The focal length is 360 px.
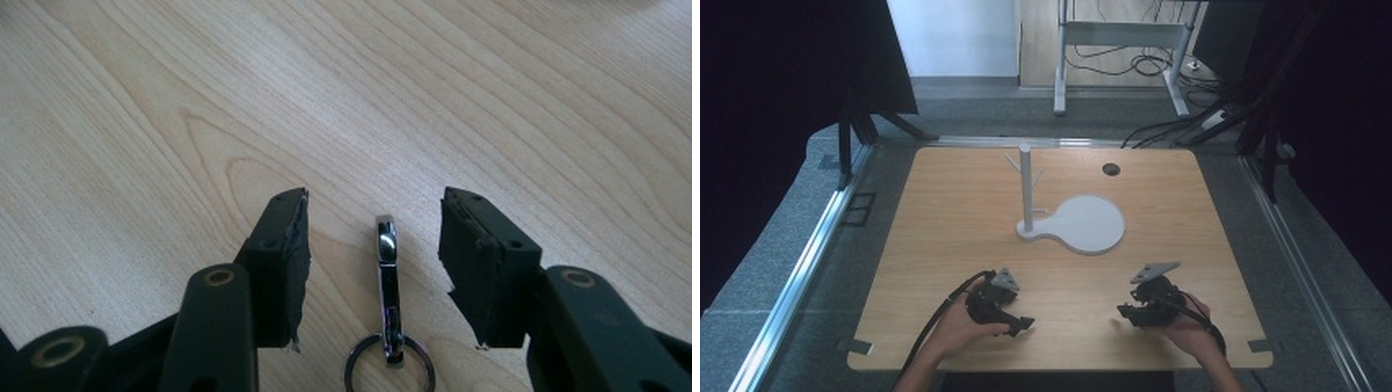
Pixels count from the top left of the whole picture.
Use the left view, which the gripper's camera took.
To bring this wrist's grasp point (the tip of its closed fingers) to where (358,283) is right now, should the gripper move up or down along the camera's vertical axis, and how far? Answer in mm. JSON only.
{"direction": "down", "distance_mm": 23}

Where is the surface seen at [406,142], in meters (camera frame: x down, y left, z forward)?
(-0.021, -0.025, 0.140)

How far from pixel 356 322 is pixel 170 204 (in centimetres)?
8.3

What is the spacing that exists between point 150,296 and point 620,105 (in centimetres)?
19.7

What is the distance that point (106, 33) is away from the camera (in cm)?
15.7

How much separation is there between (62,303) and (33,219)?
1.40 inches

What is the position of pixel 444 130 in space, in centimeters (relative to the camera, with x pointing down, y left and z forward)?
(-2.7, -4.0, 14.1)

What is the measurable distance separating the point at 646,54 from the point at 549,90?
0.047 meters

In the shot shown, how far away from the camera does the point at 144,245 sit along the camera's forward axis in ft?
0.432

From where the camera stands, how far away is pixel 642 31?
152 millimetres

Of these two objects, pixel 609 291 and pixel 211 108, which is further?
pixel 211 108

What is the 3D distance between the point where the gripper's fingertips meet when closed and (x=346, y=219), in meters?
0.022

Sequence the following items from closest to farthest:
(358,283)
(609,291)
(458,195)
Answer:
(609,291)
(458,195)
(358,283)

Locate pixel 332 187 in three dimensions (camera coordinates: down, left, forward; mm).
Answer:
(-4, 5, 136)

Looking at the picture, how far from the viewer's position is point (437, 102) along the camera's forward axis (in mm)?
144

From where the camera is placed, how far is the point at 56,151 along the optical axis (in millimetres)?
143

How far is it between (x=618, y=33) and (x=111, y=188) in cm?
22.1

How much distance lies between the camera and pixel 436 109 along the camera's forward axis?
0.471ft

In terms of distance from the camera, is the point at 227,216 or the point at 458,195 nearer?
the point at 458,195

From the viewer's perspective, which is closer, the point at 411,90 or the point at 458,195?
the point at 458,195

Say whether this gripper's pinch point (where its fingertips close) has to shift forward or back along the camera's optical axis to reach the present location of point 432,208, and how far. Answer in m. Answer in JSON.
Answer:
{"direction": "forward", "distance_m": 0.021}

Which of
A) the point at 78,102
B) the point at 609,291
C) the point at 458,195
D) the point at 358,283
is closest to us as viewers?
the point at 609,291

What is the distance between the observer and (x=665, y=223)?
13.1 centimetres

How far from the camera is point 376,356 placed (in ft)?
0.394

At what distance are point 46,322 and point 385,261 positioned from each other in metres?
0.123

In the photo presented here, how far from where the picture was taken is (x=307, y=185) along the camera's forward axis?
0.447ft

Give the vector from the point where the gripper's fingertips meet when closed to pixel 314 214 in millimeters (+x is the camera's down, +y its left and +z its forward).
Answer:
(-2, 20, 21)
